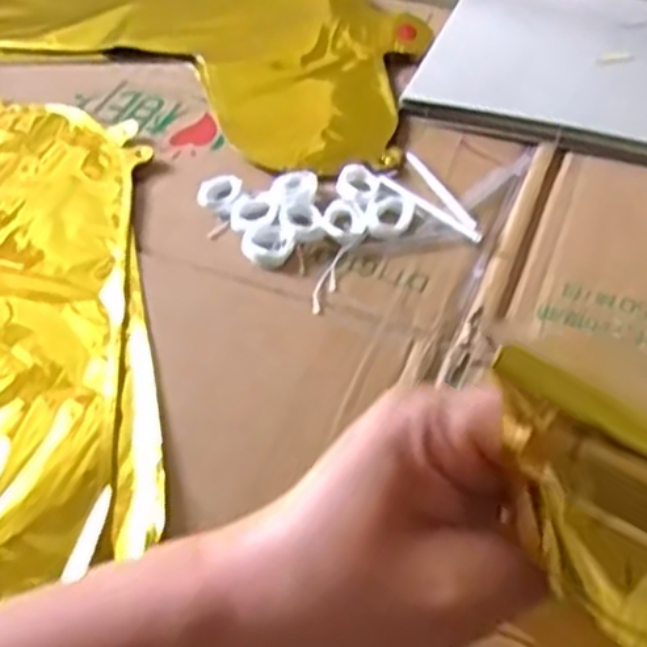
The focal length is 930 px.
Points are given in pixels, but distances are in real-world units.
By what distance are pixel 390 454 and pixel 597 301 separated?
0.278m

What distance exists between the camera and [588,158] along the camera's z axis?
57.1cm

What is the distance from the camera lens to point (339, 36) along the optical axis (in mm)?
655

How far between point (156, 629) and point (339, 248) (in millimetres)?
294

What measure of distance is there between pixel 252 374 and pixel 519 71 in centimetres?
30.0

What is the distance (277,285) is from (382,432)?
265mm

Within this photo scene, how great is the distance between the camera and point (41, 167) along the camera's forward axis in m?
0.568

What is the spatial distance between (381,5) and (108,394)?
1.267ft

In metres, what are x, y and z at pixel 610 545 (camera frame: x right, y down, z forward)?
(0.065, 0.050, 0.217)

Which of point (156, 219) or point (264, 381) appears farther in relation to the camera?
point (156, 219)

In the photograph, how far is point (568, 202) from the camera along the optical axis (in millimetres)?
543

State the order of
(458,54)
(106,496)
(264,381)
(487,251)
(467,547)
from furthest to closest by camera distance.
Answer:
(458,54) > (487,251) > (264,381) > (106,496) > (467,547)

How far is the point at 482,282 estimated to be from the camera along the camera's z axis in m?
0.501

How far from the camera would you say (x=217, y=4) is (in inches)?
27.79

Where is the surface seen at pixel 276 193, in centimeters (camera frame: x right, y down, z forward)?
(-2.8, -7.6, 54.5)

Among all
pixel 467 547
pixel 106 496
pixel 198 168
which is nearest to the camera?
pixel 467 547

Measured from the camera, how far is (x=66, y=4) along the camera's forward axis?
72.0 centimetres

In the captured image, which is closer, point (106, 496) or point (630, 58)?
point (106, 496)

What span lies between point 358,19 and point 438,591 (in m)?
0.521

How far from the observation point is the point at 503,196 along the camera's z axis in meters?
0.548

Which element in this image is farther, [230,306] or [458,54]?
[458,54]

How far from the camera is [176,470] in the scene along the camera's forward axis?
42.0cm

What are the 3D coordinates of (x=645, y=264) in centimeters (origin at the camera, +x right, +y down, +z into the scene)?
(17.3, -3.2, 50.7)
